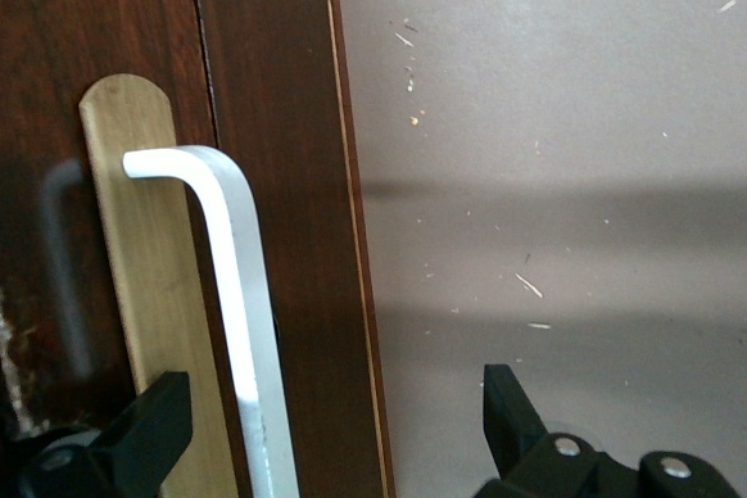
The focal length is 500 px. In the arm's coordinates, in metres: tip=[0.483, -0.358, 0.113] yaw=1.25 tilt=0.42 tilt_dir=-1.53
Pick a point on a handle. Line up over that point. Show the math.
Handle: pixel (240, 280)
Where the gripper would land: (338, 383)
Error right in the image ≈ -0.011 m
Error up in the image ≈ 0.048 m
Image right, in the arm's axes = (cos(yaw), sin(yaw)) = (cos(1.25), sin(1.25)) = (0.315, 0.949)
Image up, in the arm's axes = (-sin(yaw), cos(yaw)) = (-0.949, 0.315)
Move = error right × image right + error up × image up = -0.011 × (0.315, 0.949) + 0.048 × (-0.949, 0.315) = (-0.049, 0.005) m
Goal = tip + move = (0.483, -0.358) + (-0.049, 0.005) = (0.434, -0.353) m
Length of the move = √((-0.049)² + 0.005²) = 0.049 m
Lined up to begin with (within 0.02 m)? 0.049 ≥ 0.02, so no
